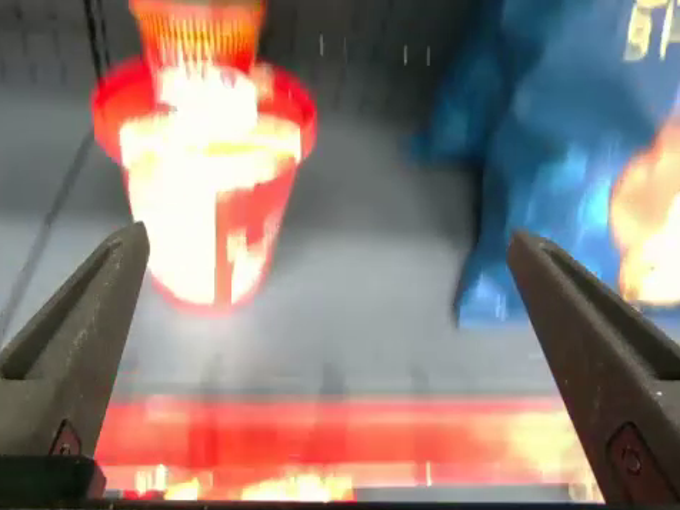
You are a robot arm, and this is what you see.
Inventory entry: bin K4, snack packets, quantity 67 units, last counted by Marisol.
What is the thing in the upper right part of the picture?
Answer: It looks like a blue bag or packet with printing on it.
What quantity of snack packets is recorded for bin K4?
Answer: The entry records 67 units.
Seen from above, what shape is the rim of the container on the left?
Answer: Round
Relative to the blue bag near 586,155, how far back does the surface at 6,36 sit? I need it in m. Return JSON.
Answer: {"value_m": 0.088}
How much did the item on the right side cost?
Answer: Can't tell from the photo.
